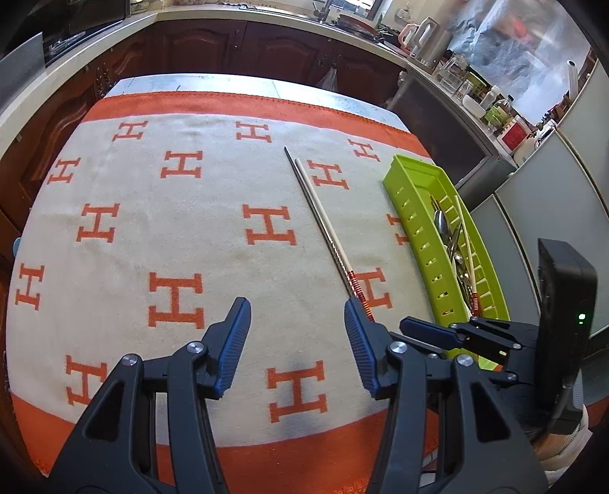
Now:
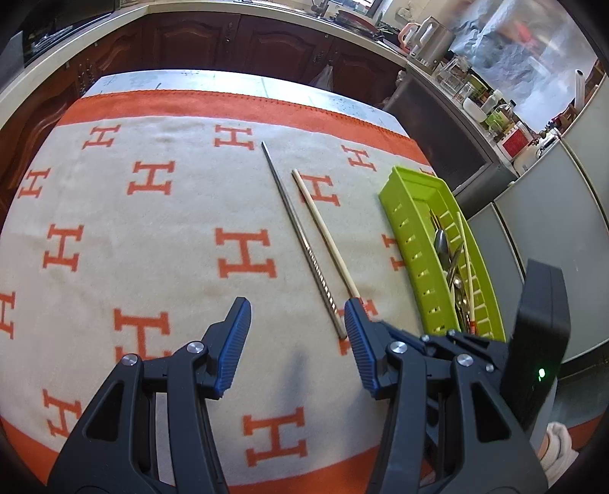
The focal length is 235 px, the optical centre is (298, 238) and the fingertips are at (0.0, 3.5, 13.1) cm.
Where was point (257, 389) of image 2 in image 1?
[279, 343]
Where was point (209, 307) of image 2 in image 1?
[239, 268]
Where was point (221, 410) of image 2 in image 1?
[245, 364]
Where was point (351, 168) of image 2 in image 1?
[357, 159]
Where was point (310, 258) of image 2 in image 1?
[324, 231]
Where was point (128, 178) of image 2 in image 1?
[160, 164]
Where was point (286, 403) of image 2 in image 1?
[306, 357]
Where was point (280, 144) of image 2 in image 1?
[294, 138]
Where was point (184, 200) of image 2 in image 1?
[213, 182]
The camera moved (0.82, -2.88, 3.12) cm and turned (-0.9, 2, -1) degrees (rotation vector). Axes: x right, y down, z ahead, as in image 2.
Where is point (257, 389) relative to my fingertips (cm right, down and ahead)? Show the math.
Same point in image 1: (279, 343)
Lens distortion: too large to triangulate
Depth ≈ 13.9 cm
Right of the camera ≈ -2.9 cm
Down from the camera ≈ 10.7 cm
Offset = (right, down, depth) - fingertips = (-2.9, 10.7, 13.9) - (0.0, 3.5, 13.1) = (-2.9, 7.2, 0.8) cm
Between the fingers? no
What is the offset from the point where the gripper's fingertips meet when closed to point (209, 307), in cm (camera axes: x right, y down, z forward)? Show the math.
Same point in image 1: (239, 268)
Lens distortion: too large to triangulate
Depth ≈ 15.8 cm
Right of the camera ≈ -6.5 cm
Down from the camera ≈ 5.1 cm
Offset = (right, down, depth) - fingertips = (-6.5, 5.1, 15.8) - (0.0, 3.5, 13.1) = (-6.5, 1.6, 2.7) cm
Between the fingers? no
